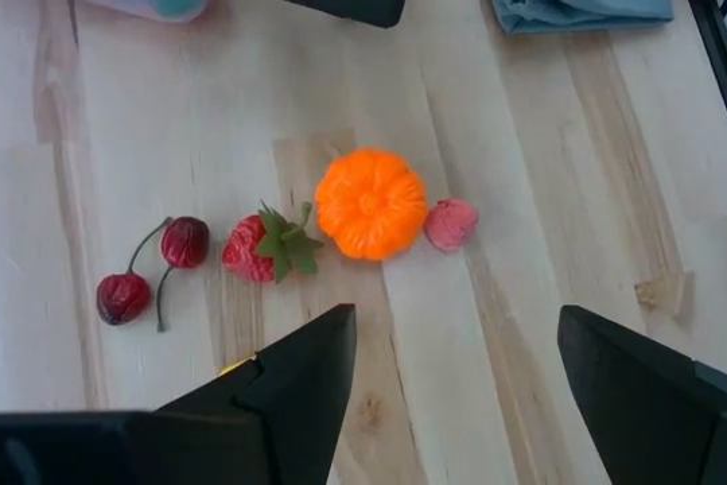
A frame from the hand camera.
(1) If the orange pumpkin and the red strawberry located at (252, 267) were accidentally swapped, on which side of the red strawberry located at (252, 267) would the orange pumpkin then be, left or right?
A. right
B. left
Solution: B
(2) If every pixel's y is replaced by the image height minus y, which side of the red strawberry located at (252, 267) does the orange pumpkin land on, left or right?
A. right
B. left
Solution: A
